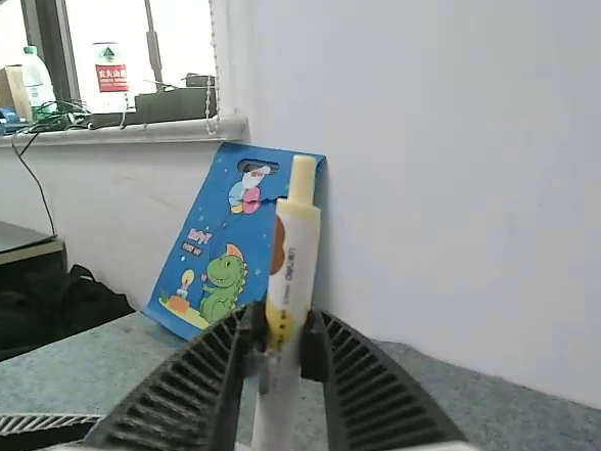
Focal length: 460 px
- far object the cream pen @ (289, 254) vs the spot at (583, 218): spot at (583, 218)
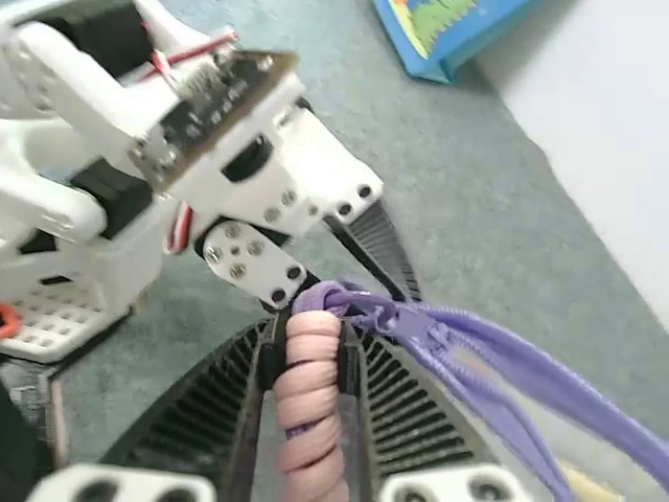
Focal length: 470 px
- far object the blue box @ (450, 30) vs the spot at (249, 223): blue box @ (450, 30)
